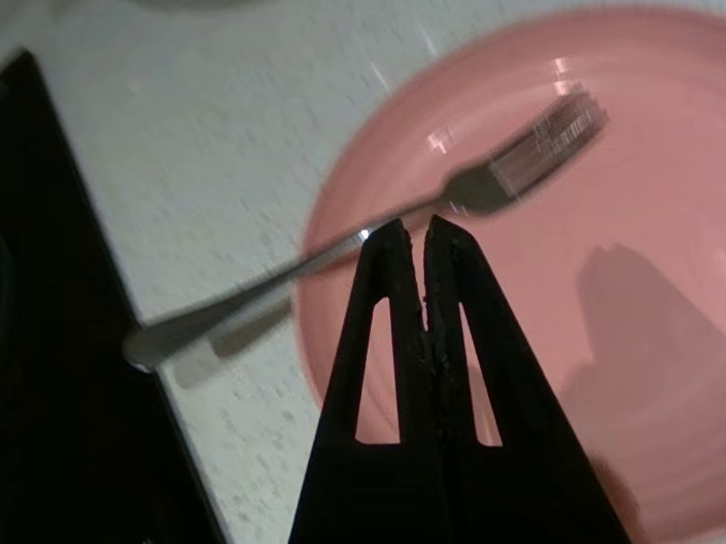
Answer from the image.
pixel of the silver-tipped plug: No silver-tipped plug in this image
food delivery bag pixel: Not in this picture
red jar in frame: No
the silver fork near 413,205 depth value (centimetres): 26.3
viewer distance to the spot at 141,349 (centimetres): 24.8
